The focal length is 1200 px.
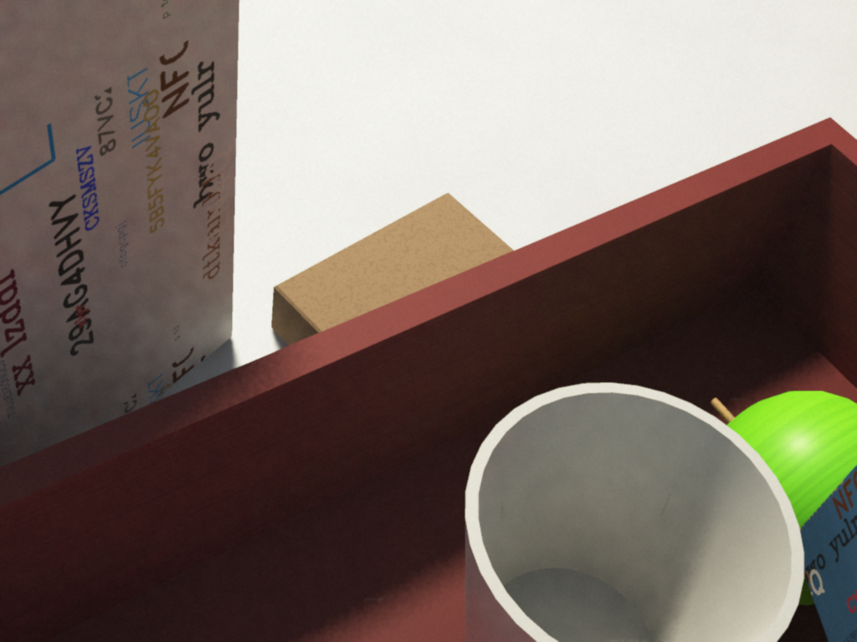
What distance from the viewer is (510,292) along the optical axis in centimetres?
33.4

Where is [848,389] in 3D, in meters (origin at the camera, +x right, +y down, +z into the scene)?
(0.147, 0.024, 0.420)

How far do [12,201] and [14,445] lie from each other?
86 millimetres

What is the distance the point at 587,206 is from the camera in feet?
1.52

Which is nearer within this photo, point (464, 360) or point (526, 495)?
point (526, 495)

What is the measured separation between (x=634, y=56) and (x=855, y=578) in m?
0.30

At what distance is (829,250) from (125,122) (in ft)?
0.79

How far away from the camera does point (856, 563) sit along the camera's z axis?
287 mm

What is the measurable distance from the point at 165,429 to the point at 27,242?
0.179ft

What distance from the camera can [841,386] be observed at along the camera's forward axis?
42.0 cm

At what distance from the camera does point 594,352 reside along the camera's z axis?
40.0 cm

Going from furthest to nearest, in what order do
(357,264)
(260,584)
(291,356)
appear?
(357,264) > (260,584) > (291,356)

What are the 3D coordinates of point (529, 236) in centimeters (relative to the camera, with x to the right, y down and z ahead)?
(3.8, -3.1, 45.0)

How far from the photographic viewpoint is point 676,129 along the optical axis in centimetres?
50.2

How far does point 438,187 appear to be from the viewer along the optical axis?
1.509 feet

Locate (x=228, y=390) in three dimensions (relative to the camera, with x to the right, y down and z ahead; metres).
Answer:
(-0.049, 0.017, 0.296)

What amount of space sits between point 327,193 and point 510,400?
0.12 meters

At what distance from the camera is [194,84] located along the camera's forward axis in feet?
0.99

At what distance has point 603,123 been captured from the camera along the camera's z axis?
0.50m

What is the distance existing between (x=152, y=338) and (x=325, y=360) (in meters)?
0.08

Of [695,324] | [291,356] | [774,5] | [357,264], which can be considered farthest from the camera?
[774,5]

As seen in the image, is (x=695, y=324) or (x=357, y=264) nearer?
(x=357, y=264)

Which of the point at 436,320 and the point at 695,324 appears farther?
the point at 695,324
